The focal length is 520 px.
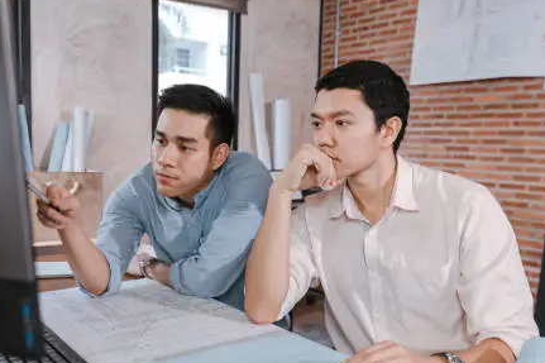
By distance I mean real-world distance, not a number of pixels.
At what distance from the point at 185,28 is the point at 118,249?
267 centimetres

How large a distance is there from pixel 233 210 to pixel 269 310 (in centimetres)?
37

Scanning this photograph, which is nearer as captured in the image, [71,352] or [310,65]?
[71,352]

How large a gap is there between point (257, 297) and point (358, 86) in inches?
23.7

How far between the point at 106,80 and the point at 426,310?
2547 millimetres

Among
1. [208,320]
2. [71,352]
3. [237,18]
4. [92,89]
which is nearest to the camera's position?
[71,352]

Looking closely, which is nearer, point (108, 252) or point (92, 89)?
point (108, 252)

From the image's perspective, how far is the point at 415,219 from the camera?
1331 millimetres

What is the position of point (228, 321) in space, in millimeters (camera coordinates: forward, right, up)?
(1121, -96, -304)

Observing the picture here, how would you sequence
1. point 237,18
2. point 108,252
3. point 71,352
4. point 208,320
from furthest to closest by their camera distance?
point 237,18 → point 108,252 → point 208,320 → point 71,352

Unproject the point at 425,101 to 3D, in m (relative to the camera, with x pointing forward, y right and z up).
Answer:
(3.76, 1.08, 0.56)

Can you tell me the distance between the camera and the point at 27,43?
292 cm

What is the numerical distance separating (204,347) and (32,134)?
96.4 inches

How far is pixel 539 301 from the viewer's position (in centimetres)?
312

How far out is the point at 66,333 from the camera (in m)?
1.00

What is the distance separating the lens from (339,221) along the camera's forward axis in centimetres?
141

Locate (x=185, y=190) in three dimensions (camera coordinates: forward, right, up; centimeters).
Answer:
(151, -25, -3)

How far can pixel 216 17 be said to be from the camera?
3.88 meters

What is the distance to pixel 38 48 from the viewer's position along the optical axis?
2.96 m

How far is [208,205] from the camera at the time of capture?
153 centimetres

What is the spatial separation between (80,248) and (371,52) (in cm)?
334

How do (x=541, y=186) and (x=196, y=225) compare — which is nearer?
(x=196, y=225)

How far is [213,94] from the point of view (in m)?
1.58
